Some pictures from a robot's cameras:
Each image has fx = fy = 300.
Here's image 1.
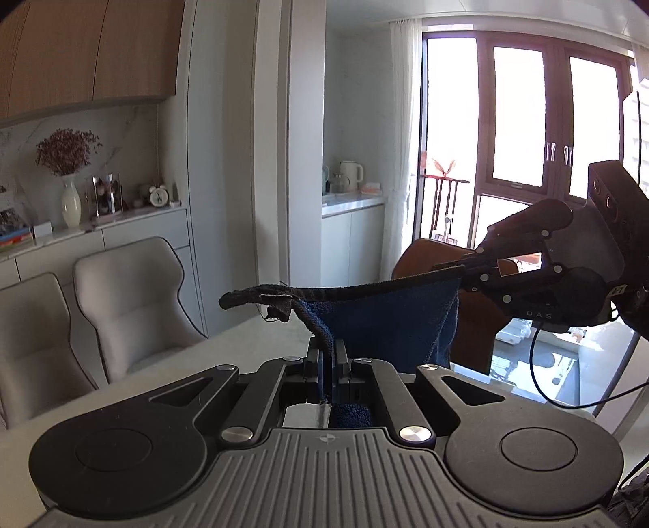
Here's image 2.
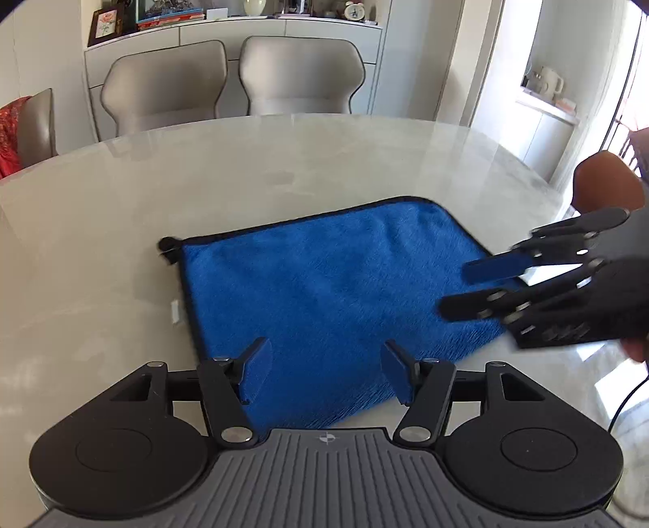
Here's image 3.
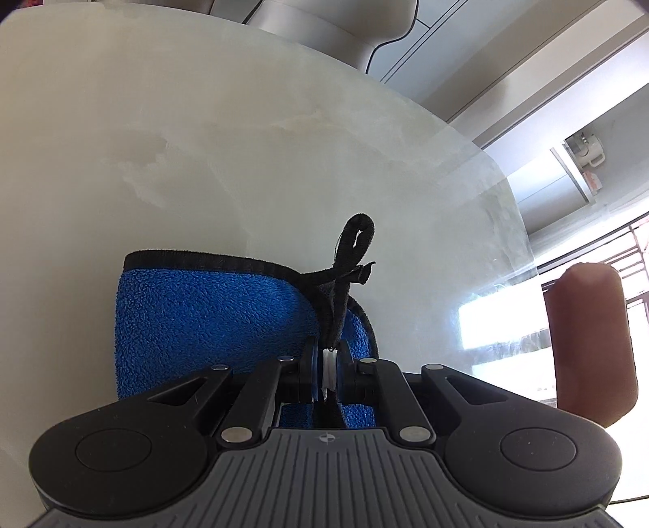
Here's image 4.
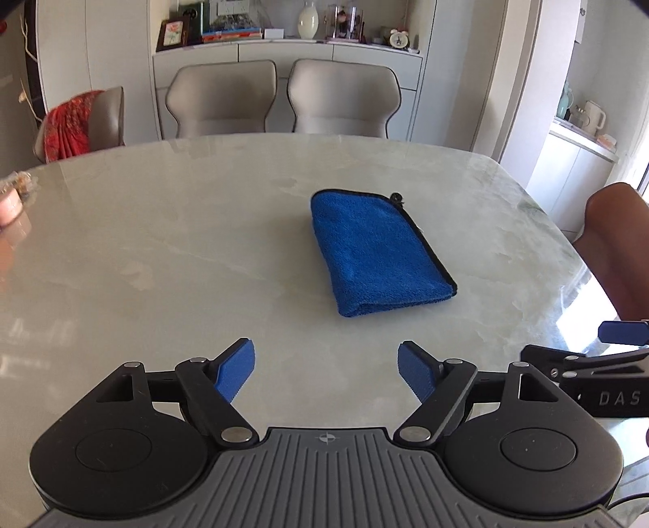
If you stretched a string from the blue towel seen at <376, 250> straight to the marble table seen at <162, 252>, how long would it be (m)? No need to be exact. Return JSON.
{"result_m": 0.3}

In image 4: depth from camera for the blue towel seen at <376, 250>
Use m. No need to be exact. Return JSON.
{"result_m": 0.3}

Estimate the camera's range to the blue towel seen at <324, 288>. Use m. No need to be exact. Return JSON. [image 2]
{"result_m": 0.2}

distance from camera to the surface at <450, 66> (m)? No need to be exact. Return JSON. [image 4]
{"result_m": 1.1}

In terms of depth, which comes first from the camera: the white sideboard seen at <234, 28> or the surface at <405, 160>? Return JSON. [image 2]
{"result": "surface at <405, 160>"}

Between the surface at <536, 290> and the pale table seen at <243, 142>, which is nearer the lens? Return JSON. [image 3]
{"result": "pale table seen at <243, 142>"}

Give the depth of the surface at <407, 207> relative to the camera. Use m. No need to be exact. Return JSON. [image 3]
{"result_m": 0.3}

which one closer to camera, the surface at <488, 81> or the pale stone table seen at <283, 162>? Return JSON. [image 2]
{"result": "pale stone table seen at <283, 162>"}

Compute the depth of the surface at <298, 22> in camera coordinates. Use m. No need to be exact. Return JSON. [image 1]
{"result_m": 1.1}

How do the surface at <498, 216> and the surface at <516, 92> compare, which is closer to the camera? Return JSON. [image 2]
{"result": "surface at <498, 216>"}

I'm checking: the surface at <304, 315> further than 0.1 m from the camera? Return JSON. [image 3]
{"result": true}

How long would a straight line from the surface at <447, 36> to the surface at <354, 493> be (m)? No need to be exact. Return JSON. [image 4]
{"result_m": 1.5}

